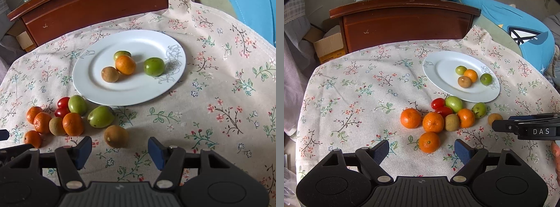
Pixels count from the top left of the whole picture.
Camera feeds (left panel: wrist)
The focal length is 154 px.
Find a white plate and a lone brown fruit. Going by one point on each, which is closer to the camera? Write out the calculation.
White plate: pixel (88, 80), depth ≈ 25.6 cm
Lone brown fruit: pixel (115, 136), depth ≈ 16.7 cm
Comparison: 16.7 < 25.6
Closer to the camera: lone brown fruit
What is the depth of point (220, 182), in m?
0.050
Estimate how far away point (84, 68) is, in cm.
28.0
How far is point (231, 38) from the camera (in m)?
0.180
